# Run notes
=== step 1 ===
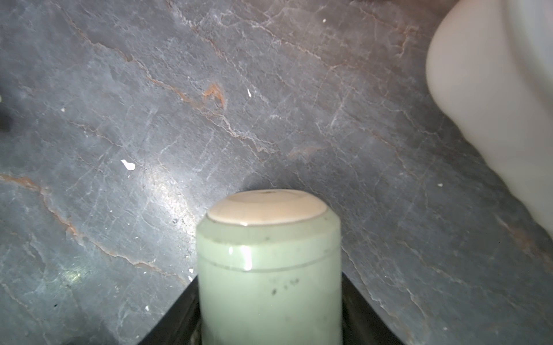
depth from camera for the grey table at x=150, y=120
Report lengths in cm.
Estimated at 14.6 cm.
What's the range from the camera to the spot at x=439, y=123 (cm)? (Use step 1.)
Approximately 13.6 cm.
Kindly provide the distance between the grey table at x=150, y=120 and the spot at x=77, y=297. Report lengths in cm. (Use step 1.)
Somewhere around 14.3 cm.
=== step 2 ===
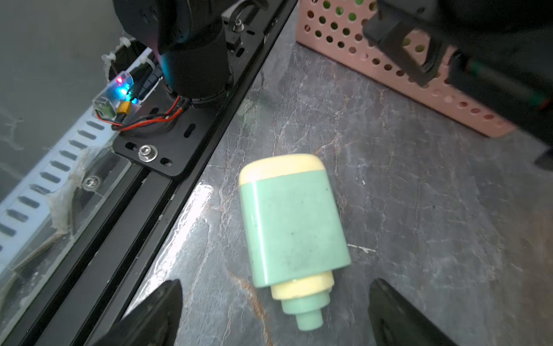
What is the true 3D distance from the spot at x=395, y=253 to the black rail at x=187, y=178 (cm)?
roughly 19.9 cm
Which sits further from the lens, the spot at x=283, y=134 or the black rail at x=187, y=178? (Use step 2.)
Looks like the spot at x=283, y=134.
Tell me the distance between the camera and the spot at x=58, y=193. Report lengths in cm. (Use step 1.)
15.0 cm or so.
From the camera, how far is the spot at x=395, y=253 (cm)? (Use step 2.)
Roughly 19.1 cm from the viewpoint.
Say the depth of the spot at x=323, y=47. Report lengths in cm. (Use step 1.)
13.9 cm or so.
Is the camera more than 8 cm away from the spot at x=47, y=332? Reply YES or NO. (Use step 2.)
YES.
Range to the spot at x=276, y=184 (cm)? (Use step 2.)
It's about 11.6 cm away.
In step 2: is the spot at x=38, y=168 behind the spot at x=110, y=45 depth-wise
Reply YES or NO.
NO.
